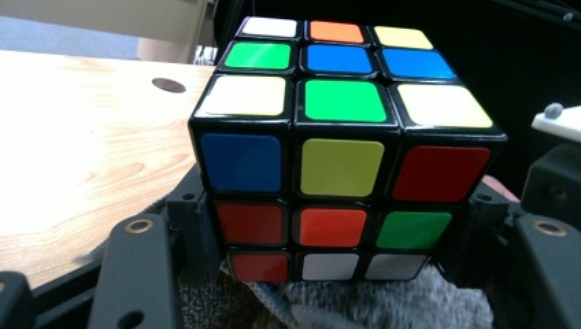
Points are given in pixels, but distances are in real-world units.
What's the length of the vector from pixel (x=244, y=119) to pixel (x=226, y=141)? It comes to 0.007 m.
Which is the more distant of pixel (x=558, y=84) and pixel (x=492, y=237)? Pixel (x=558, y=84) is farther.
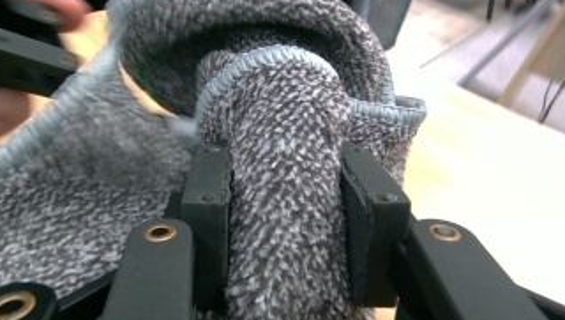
What's the length of the vector from pixel (x=78, y=255) to pixel (x=502, y=142)? It comes to 0.418 m.
Which is the more distant of pixel (x=175, y=38) and pixel (x=78, y=255)? Pixel (x=175, y=38) is farther.
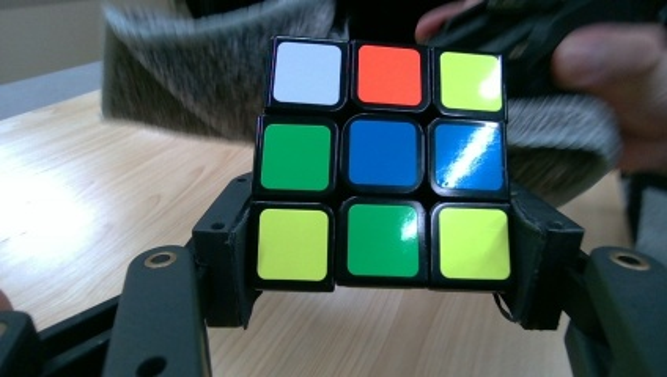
What's the length of the vector from pixel (x=444, y=329) to pixel (x=161, y=157)? It comes to 0.287 m.
Which is the more distant of pixel (x=161, y=157) and pixel (x=408, y=154)? Pixel (x=161, y=157) is farther.
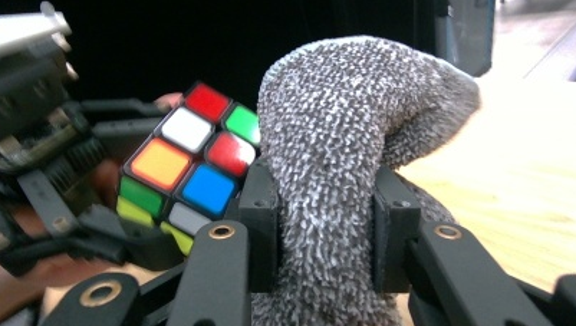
What's the length of the vector from pixel (x=575, y=198) to pixel (x=333, y=124)? It comes to 0.270 m.
Which is the more distant of pixel (x=333, y=124) and pixel (x=570, y=36)? Pixel (x=570, y=36) is farther.
